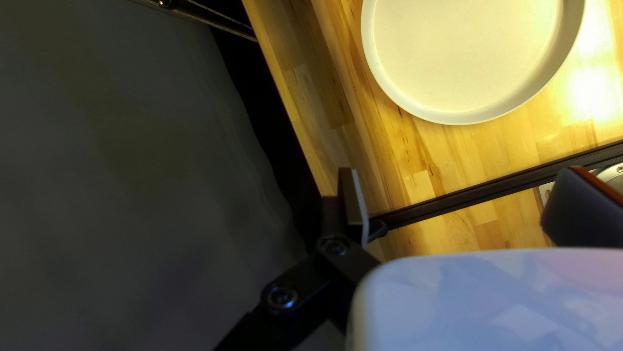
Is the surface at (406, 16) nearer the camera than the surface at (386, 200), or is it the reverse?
The surface at (406, 16)
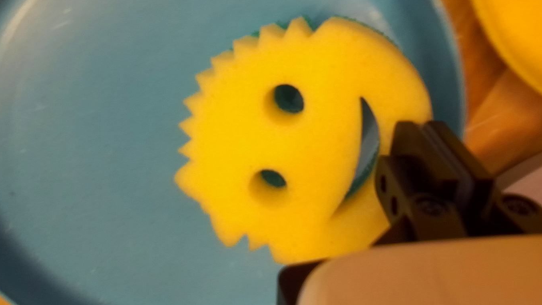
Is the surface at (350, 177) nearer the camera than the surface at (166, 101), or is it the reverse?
The surface at (350, 177)
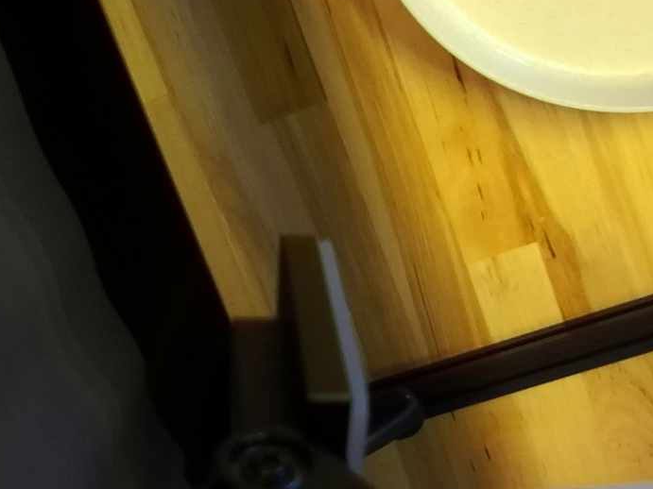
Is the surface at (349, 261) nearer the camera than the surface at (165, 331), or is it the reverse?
The surface at (349, 261)
